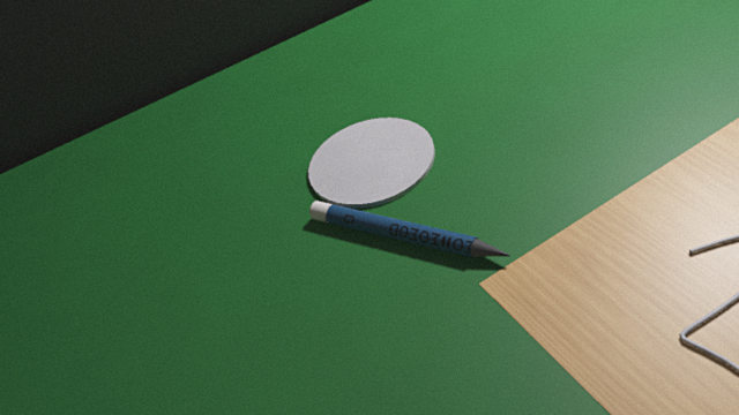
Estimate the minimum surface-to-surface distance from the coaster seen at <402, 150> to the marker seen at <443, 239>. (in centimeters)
0.7

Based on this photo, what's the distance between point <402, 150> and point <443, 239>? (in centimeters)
11.1

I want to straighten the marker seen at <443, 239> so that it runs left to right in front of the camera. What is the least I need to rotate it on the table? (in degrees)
29

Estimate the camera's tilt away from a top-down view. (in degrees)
48

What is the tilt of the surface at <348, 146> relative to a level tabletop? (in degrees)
0

